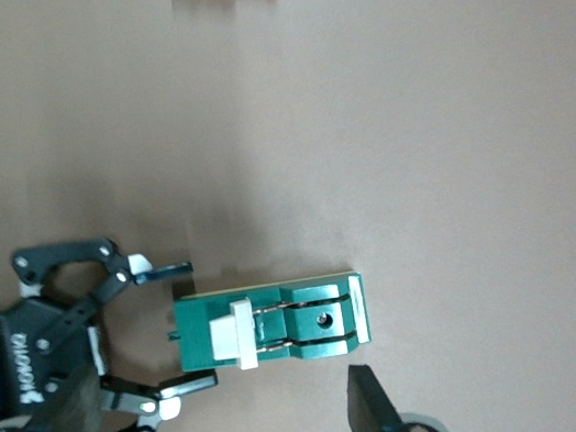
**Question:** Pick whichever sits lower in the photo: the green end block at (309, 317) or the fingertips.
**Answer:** In the photo, the fingertips appear lower than the green end block at (309, 317).

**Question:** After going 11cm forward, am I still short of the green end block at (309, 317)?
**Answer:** no

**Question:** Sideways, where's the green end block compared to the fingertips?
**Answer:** I need to move sideways to line up with the green end block, and the move is 4.5cm to the right.

